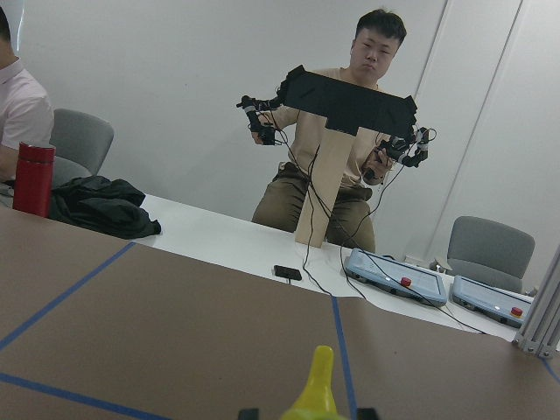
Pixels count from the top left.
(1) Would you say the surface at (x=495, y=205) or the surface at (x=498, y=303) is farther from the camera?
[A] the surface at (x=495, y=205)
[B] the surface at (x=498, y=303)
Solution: [A]
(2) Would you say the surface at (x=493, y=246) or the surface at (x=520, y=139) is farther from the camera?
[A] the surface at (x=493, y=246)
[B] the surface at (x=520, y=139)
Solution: [B]
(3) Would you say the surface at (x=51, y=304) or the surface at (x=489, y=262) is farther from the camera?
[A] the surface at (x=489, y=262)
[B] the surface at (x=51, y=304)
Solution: [A]
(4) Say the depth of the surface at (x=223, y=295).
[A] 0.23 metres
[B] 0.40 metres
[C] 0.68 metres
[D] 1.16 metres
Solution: [C]
